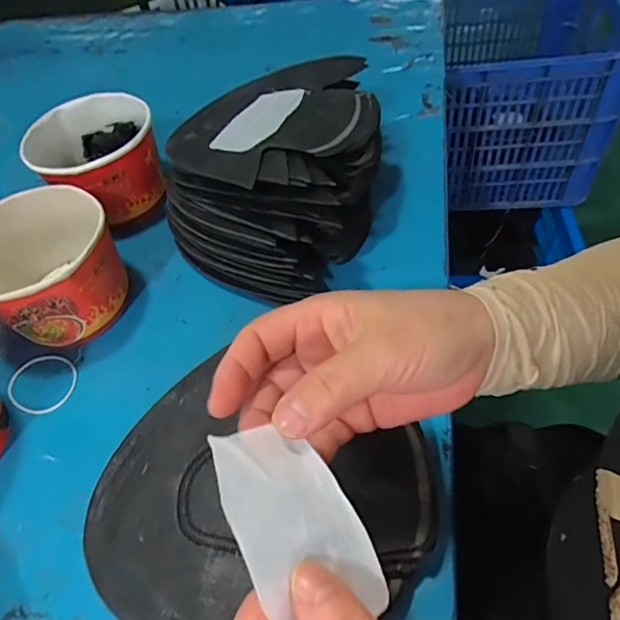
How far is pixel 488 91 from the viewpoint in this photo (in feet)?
2.648

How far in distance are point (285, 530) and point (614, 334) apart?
0.694 ft

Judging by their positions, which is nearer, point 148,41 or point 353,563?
point 353,563

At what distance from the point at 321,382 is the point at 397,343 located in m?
0.036

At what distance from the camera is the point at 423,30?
0.636m

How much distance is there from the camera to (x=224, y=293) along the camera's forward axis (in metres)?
0.424

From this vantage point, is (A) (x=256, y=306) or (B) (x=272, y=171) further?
(A) (x=256, y=306)

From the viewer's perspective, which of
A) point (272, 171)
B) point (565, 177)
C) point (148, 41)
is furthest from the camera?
point (565, 177)

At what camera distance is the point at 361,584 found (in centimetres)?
19.2

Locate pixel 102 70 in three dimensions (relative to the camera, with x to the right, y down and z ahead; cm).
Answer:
(-28.9, -33.4, 68.1)

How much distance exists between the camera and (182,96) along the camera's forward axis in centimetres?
62.4

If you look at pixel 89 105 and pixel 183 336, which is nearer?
pixel 183 336

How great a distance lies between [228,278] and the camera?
0.407 metres

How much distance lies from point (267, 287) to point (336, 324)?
17.4 centimetres

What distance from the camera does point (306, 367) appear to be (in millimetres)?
245

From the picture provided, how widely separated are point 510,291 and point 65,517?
312mm

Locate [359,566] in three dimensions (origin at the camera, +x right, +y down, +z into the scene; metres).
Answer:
(0.020, 0.103, 0.195)

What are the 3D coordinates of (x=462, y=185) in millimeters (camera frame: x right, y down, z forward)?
(302, -248, 971)

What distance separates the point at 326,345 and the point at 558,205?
36.51 inches

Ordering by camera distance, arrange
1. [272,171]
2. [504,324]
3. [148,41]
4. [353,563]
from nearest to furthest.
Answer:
1. [353,563]
2. [504,324]
3. [272,171]
4. [148,41]

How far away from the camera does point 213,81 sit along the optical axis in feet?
2.103

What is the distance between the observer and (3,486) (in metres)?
0.342

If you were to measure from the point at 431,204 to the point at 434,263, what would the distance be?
7.6cm
